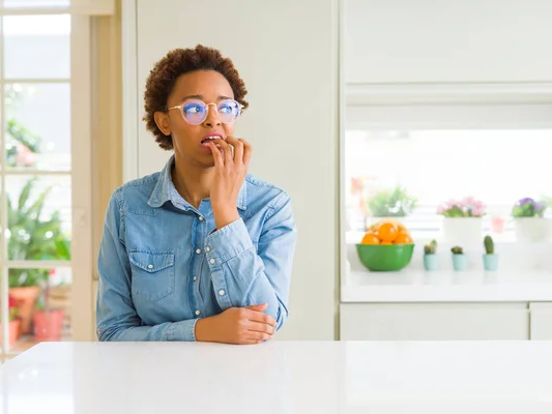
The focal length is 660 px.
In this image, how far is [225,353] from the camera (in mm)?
1199

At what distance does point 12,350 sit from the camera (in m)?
2.81

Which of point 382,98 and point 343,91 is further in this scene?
point 382,98

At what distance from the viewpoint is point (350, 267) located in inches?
123

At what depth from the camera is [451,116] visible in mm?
3212

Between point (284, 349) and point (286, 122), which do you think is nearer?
point (284, 349)

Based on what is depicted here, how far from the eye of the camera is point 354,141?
3242 mm

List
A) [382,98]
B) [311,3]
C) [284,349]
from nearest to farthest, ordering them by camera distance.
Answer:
[284,349] < [311,3] < [382,98]

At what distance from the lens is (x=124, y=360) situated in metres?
1.13

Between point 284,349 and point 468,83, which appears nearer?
point 284,349

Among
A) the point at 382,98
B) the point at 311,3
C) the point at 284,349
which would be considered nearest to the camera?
the point at 284,349

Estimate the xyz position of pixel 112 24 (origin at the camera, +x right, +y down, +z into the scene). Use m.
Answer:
(-0.66, -0.73, 2.63)

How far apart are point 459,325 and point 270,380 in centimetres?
162

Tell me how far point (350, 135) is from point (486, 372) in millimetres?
2252

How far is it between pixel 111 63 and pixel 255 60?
2.04 feet

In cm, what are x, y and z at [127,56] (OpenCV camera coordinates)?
(-55, -56, 245)

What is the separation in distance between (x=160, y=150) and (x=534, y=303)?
151 centimetres

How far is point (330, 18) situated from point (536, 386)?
176 centimetres

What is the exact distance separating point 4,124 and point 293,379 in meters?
2.20

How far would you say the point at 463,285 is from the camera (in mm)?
2466

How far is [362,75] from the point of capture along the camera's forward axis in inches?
109

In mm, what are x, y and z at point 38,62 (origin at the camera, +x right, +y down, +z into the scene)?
(-1006, -613, 2784)

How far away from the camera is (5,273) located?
9.07ft
